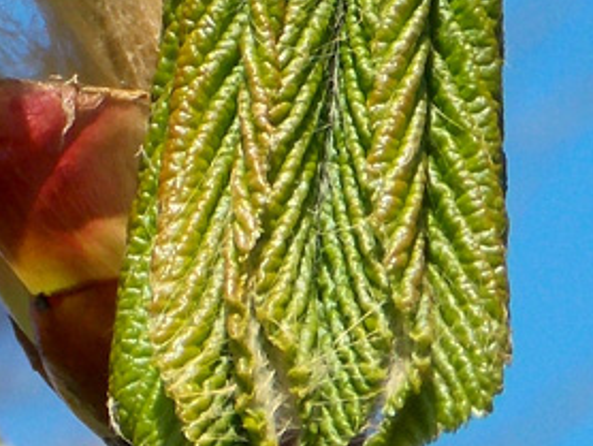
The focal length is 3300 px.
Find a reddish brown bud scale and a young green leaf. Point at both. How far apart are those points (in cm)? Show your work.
Reddish brown bud scale: pixel (50, 214), depth: about 17.4 cm
Young green leaf: pixel (325, 88), depth: about 16.3 cm
Difference across the image: about 1.5 cm
Depth difference = 17.4 - 16.3 = 1.1 cm
Distance = sqrt(difference across the image^2 + depth difference^2) = sqrt(1.5^2 + 1.1^2) = 1.9 cm
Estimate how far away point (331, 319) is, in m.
0.160
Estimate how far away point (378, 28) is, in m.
0.162
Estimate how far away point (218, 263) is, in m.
0.161
